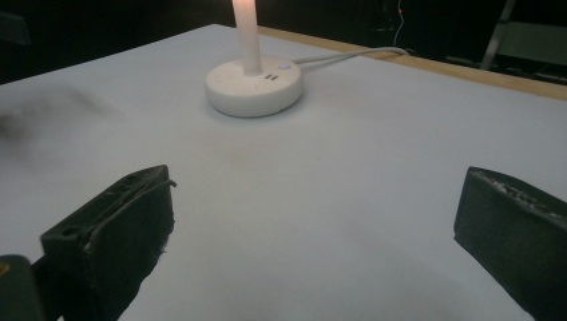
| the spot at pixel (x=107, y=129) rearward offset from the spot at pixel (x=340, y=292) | 15 centimeters |
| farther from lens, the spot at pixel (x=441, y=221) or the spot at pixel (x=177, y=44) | the spot at pixel (x=177, y=44) |
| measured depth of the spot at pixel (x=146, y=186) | 7 centimeters |
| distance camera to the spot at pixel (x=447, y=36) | 156 centimeters |
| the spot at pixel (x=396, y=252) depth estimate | 19 centimeters |
